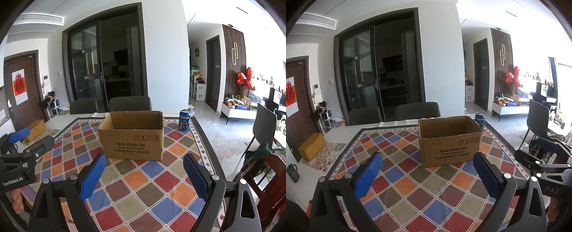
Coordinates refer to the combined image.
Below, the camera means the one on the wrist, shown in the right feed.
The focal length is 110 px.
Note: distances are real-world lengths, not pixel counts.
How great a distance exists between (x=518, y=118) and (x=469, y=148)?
2919mm

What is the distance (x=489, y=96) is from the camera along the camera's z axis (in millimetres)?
2548

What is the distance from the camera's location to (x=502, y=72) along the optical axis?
202.0cm

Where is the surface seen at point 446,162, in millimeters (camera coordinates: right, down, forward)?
(74, 167, 413)

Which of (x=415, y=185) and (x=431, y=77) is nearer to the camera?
(x=415, y=185)

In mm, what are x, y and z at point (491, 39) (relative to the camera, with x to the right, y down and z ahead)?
(1524, -1956, 1751)

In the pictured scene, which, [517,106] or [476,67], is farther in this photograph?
[476,67]

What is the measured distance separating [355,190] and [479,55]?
387.2cm

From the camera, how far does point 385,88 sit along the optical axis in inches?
110.92

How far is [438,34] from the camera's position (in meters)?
1.164

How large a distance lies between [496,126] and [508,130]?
28.8cm

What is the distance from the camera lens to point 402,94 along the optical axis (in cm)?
285.9

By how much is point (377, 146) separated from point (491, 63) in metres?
2.865

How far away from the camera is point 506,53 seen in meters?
1.788

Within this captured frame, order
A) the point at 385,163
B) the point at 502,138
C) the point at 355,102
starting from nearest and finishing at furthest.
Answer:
1. the point at 385,163
2. the point at 502,138
3. the point at 355,102

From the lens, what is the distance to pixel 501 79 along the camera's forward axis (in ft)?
6.923

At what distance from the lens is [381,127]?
776 millimetres
